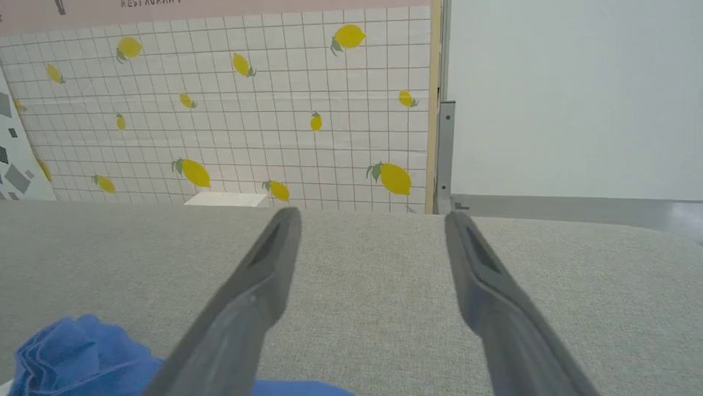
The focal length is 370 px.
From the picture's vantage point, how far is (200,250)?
1.330 ft

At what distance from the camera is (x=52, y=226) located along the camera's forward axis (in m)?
0.489

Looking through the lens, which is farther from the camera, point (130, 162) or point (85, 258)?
point (130, 162)

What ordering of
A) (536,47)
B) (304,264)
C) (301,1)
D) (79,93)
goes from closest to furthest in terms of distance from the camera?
1. (304,264)
2. (301,1)
3. (536,47)
4. (79,93)

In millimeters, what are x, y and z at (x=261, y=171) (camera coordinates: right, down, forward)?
(-257, -76, 1065)

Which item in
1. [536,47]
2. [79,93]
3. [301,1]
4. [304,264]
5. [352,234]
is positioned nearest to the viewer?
[304,264]

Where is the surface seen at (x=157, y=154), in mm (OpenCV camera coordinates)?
(-587, -131, 1114)

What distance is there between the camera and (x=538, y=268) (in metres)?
0.350

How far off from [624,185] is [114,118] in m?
1.526

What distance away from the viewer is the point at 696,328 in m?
0.274

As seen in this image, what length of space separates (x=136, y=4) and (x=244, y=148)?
450mm

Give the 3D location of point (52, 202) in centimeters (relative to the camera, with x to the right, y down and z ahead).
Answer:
(-48.2, 0.8, 59.1)

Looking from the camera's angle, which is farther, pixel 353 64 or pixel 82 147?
pixel 82 147

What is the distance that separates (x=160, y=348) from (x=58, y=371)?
0.067m

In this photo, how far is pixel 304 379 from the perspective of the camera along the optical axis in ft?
0.829

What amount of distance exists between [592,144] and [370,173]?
2.116 feet

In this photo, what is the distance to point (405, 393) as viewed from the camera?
0.238 m

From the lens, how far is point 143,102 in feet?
3.411

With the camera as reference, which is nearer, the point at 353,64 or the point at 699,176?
the point at 353,64

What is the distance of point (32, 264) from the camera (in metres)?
0.402

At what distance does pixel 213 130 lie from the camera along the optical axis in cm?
103.7

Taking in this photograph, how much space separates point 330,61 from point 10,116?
1091 millimetres

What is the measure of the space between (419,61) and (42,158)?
1270 mm
